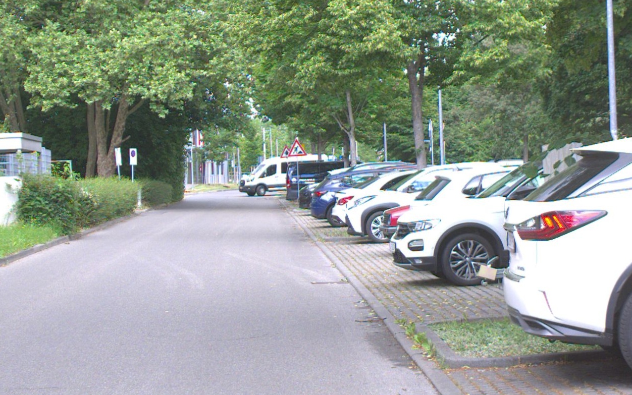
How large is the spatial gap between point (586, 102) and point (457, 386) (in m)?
48.4

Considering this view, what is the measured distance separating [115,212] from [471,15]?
14908 millimetres

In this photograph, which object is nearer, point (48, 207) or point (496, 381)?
point (496, 381)

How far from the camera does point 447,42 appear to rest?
37.3m

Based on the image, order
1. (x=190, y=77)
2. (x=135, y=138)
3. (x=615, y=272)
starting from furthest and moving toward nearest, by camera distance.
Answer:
1. (x=135, y=138)
2. (x=190, y=77)
3. (x=615, y=272)

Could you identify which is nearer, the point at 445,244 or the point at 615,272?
the point at 615,272

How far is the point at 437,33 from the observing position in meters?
37.2

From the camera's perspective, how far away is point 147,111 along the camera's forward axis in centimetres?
7767

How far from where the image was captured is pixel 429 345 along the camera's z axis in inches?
592

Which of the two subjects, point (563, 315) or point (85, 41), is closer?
point (563, 315)

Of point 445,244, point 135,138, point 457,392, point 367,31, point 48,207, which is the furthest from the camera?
point 135,138

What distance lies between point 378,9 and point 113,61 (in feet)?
118

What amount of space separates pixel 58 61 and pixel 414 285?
49.0m

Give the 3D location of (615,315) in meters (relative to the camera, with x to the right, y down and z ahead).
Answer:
(1.90, 0.75, 11.06)

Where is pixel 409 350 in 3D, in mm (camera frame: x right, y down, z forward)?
(822, 1345, 15291)

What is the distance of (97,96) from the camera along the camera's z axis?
229 ft

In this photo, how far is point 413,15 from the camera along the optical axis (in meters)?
36.9

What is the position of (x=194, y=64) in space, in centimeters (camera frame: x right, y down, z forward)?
(-501, -544, 7120)

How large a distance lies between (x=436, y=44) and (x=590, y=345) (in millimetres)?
27839

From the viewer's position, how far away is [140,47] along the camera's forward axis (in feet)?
228

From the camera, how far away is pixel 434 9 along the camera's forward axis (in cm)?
3734

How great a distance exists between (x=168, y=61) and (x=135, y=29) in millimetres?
2634

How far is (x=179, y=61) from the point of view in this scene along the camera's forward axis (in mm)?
70653
